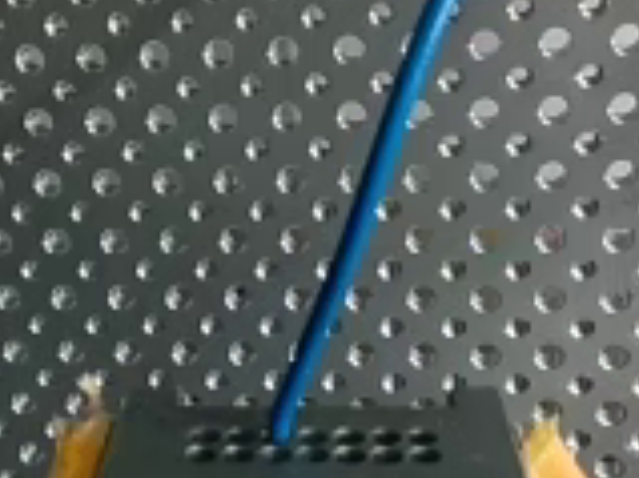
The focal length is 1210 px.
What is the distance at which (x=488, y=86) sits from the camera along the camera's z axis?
14.24 inches

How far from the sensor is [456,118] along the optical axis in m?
0.366

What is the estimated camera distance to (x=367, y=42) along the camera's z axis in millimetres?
362

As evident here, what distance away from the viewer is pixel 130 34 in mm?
370

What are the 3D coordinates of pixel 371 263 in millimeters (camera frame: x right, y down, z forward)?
(17, 8, 385)

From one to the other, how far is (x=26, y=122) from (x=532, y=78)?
6.22 inches

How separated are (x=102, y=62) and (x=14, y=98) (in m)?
0.031

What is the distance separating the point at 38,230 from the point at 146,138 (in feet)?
0.165

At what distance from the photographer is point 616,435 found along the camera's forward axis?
394 millimetres

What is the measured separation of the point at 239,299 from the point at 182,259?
2.3 cm

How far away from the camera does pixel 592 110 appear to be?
0.360 meters

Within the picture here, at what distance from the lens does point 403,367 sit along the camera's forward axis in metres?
0.396

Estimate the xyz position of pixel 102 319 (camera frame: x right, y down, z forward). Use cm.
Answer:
(-7.3, 2.7, 40.4)

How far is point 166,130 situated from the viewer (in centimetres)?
37.9

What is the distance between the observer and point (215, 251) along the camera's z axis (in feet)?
1.281

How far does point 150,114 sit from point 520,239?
12.1cm

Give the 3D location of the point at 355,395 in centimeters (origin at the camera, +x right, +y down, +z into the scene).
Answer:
(1.2, 5.2, 40.1)

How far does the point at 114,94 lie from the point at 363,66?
7.8 cm
